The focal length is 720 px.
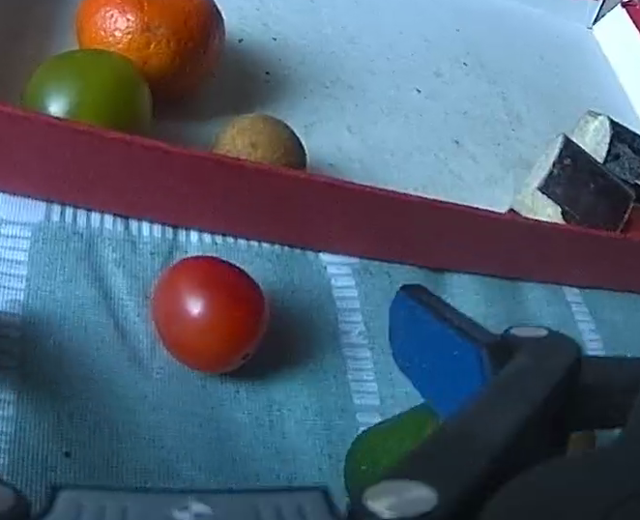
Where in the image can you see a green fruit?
(391, 449)

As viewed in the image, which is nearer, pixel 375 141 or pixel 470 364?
pixel 470 364

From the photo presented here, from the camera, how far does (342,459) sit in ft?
0.57

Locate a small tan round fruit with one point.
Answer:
(260, 142)

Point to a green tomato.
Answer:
(88,89)

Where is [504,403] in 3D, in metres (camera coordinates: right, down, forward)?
(0.023, 0.018, 0.087)

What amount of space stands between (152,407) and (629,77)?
0.30 meters

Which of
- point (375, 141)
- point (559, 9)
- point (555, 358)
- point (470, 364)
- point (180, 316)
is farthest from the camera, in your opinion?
point (559, 9)

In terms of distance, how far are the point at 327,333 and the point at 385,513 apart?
12.9cm

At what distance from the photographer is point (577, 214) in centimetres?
22.5

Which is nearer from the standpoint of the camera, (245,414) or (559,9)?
(245,414)

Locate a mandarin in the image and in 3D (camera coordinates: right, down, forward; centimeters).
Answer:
[151,21], at (-4.7, -6.7, 19.1)

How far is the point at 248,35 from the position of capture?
0.833 feet

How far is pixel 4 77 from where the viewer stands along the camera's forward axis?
7.68 inches

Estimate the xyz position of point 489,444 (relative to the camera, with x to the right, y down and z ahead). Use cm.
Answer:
(1.9, 2.1, 7.7)

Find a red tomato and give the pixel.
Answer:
(209,314)

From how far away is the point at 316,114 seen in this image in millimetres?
242

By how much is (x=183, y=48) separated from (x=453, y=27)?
16.4 cm

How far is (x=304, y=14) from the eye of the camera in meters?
0.28

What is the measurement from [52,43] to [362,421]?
15.1 centimetres

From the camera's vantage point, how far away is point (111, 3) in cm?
19.0

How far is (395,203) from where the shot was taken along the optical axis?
7.35 inches

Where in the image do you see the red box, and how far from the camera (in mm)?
[308, 198], 183 mm
